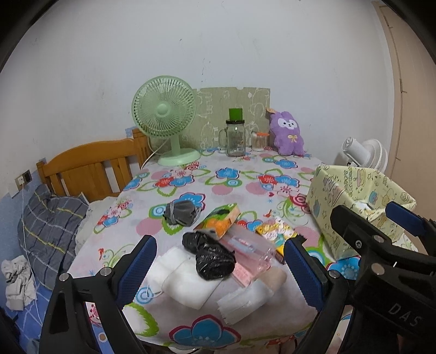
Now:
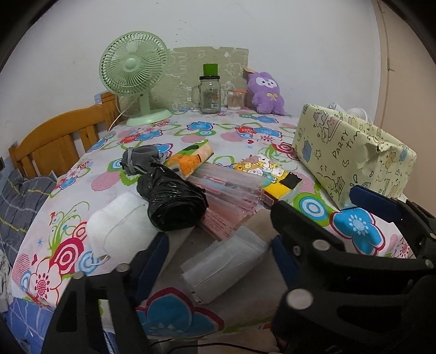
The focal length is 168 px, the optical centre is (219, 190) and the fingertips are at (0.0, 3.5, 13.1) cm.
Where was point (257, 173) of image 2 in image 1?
[273, 236]
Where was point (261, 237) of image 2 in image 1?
[270, 287]
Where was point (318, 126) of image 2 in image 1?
[326, 191]
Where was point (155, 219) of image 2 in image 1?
[202, 273]
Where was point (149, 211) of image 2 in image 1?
[197, 268]
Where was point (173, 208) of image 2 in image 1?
[214, 267]
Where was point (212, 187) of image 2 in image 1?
[239, 248]
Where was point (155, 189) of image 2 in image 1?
[200, 251]
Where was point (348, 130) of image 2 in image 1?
[347, 202]
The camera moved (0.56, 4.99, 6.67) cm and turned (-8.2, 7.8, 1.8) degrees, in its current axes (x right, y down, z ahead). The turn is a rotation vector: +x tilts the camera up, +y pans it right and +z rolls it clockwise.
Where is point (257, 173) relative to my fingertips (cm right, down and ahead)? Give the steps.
Same point in image 1: (273, 236)
Lens distortion: too large to triangulate
Estimated depth ≈ 18.6 cm
Right of the camera = (x - centre x) · depth / focal length = (257 - 219) · 18.6 / 168 = 4.2 cm
Down from the camera = (y - centre y) · depth / focal length = (173 - 190) · 18.6 / 168 = -1.9 cm
Offset = (right, down, depth) - fingertips = (4.2, -1.9, 18.6) - (0.0, 3.5, 13.1) = (4.2, -5.4, 5.5) cm
Between the fingers? no
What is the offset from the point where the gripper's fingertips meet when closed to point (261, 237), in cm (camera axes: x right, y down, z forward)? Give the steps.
Same point in image 1: (270, 287)
Lens distortion: too large to triangulate
Estimated depth ≈ 12.0 cm
Right of the camera ≈ 3.1 cm
Down from the camera ≈ 3.5 cm
Offset = (right, down, depth) - fingertips = (3.1, 3.5, 12.0) - (0.0, 3.5, 13.1) = (3.1, 0.0, -1.1) cm
Between the fingers? maybe
